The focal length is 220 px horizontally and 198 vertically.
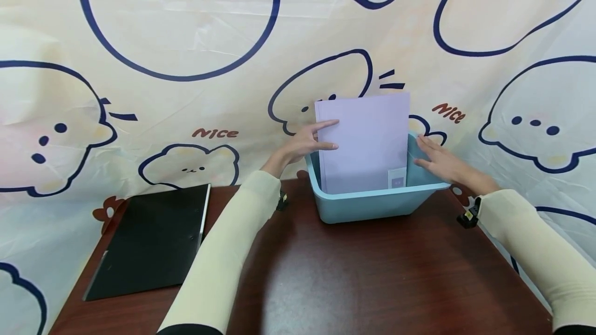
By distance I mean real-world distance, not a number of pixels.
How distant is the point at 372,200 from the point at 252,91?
38.0 cm

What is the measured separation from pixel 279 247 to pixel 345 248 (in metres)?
0.163

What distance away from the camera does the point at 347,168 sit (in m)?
0.607

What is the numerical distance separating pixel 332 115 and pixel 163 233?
1.777 feet

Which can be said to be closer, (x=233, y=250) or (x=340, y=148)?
(x=233, y=250)

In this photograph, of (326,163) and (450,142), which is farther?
(450,142)

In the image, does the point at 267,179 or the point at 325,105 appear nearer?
the point at 267,179

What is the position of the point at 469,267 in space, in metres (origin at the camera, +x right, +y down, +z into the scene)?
(0.381, 0.255, 0.511)

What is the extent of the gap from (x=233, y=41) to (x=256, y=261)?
0.507 metres

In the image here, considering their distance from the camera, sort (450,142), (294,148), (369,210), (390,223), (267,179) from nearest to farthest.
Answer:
(267,179)
(294,148)
(369,210)
(390,223)
(450,142)

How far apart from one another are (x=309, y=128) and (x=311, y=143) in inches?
2.28

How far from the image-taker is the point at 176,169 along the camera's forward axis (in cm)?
60.9

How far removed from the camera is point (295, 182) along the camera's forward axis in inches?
27.74

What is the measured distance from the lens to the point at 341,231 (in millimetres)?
591

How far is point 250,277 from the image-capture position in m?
0.507

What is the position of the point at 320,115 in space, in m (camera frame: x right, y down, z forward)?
(0.042, -0.146, 0.553)

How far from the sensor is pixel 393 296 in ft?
1.568

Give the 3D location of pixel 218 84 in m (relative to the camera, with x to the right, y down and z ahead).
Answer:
(-0.161, -0.175, 0.418)

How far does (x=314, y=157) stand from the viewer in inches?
22.76

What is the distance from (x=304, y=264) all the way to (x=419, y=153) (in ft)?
1.395

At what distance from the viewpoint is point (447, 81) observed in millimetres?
558

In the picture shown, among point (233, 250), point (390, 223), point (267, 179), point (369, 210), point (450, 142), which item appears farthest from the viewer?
point (450, 142)

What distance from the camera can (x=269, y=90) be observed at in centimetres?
45.8
